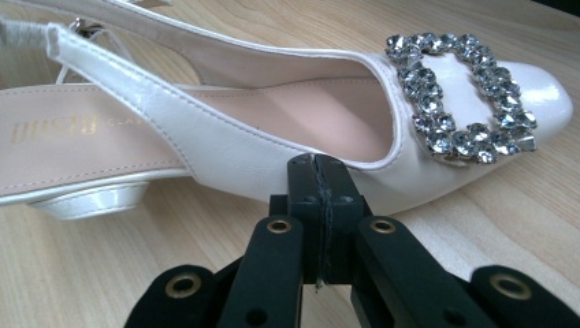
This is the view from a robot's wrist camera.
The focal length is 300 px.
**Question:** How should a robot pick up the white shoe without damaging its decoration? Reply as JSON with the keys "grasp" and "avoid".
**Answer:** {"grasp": "gently by the side wall of the shoe", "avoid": "squeezing or scraping the sparkly ornament on the toe"}

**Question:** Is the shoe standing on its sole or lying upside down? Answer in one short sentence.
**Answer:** The shoe is standing upright on its sole.

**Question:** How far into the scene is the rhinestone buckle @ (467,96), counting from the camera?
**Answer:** 4.2 inches

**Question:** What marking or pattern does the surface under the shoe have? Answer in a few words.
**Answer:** Light wood grain

